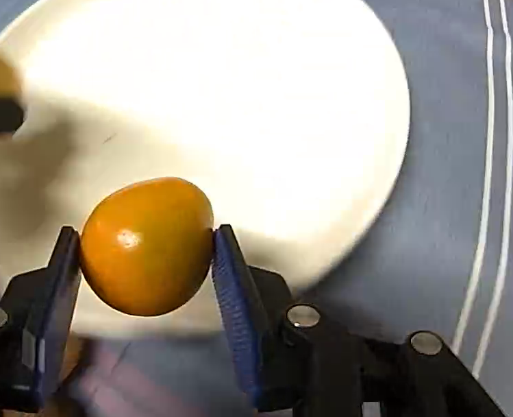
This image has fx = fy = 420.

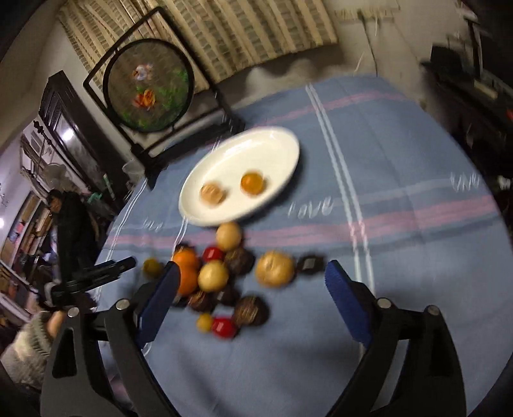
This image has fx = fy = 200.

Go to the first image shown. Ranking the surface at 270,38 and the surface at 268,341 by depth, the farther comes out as the surface at 270,38.
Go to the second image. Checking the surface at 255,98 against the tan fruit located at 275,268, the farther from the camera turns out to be the surface at 255,98.
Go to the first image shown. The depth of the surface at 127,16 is twenty-five centimetres.
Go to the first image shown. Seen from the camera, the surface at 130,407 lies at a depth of sixteen centimetres.
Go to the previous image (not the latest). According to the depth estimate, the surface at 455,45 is twenty-two centimetres from the camera.
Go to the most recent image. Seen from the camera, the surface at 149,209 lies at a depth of forty-nine centimetres.
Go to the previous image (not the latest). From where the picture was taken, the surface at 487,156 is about twenty centimetres away.
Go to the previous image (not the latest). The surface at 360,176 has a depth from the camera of nineteen centimetres.
